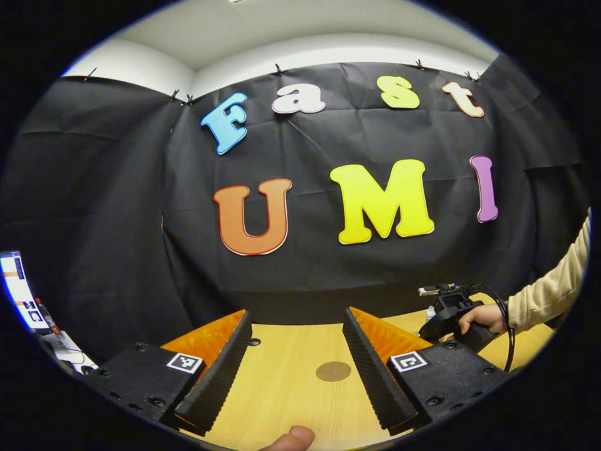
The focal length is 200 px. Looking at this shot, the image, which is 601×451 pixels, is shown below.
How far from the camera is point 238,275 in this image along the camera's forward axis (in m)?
0.679

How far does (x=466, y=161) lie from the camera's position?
0.580 m

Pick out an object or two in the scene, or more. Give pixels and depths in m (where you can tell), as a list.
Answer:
- coaster [333, 371]: 0.390 m
- cream sleeve [553, 290]

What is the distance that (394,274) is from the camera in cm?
62.4

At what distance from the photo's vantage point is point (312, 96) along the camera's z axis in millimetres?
710

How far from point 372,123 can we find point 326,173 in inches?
12.77

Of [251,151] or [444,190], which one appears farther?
[251,151]

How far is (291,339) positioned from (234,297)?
10.75 inches

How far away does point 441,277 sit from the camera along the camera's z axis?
0.601 meters

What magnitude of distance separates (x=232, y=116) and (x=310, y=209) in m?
0.607

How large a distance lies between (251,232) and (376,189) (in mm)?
474

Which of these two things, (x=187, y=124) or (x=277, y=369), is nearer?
(x=277, y=369)

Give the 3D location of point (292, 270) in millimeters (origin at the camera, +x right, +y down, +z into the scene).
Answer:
(-27, 175, 665)

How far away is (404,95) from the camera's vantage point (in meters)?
0.631

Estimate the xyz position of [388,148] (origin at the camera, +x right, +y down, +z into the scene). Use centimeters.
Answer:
(32.8, -33.1, 64.9)

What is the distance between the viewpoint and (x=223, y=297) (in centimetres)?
68.2

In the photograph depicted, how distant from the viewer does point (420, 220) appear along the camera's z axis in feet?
2.048
